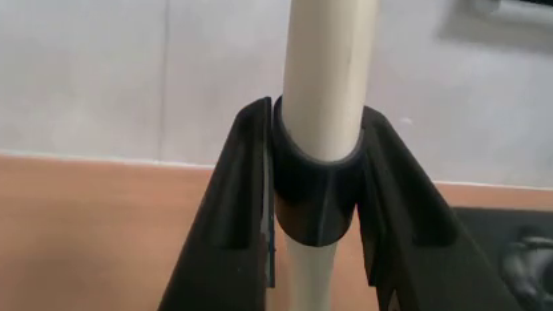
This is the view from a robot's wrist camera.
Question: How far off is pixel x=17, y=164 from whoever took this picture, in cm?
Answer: It's about 67.8 centimetres away.

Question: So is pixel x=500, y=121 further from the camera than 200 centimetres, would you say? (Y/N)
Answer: N

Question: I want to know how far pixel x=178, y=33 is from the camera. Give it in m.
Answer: Roughly 0.659 metres.

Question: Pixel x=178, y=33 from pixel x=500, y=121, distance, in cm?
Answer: Close to 66.4 centimetres.

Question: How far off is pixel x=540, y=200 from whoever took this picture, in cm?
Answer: 100.2 centimetres.

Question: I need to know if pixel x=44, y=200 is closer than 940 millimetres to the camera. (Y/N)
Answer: Y

